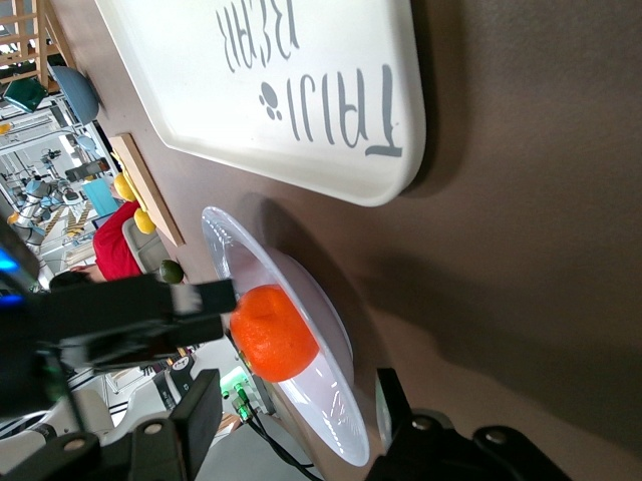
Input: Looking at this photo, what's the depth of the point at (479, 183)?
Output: Roughly 11.7 centimeters.
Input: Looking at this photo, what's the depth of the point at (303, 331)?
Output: Roughly 26.4 centimeters.
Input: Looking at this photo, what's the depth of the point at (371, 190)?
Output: Roughly 14.6 centimeters.
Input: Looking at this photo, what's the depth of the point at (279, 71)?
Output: Roughly 17.5 centimeters.
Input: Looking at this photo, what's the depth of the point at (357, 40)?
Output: Roughly 12.6 centimeters.
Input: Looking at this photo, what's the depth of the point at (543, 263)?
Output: Roughly 11.1 centimeters.
